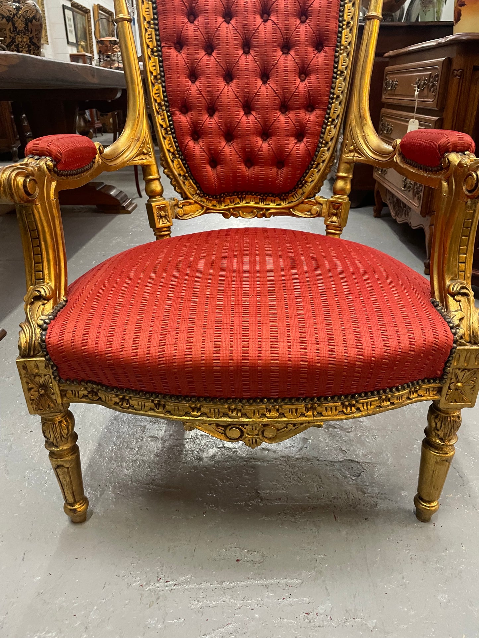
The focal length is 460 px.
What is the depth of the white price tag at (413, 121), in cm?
139.9
